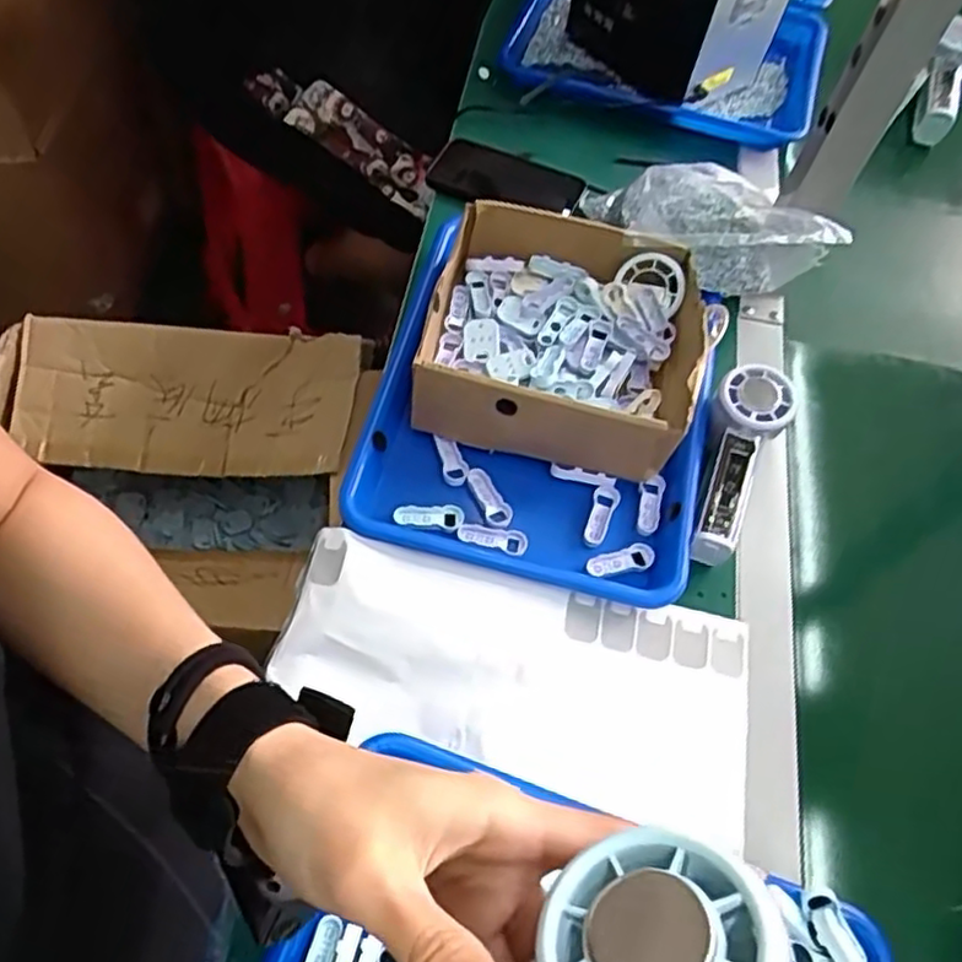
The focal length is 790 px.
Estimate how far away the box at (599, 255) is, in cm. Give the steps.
Endpoints: (426, 313), (702, 374)
Actual span ≈ 22.6 cm
Span in the image = √((702 - 426)² + (374 - 313)²) = 283 px
Distance from the camera = focal length × actual span / span in the image = 790 × 22.6 / 283 = 63.1 cm
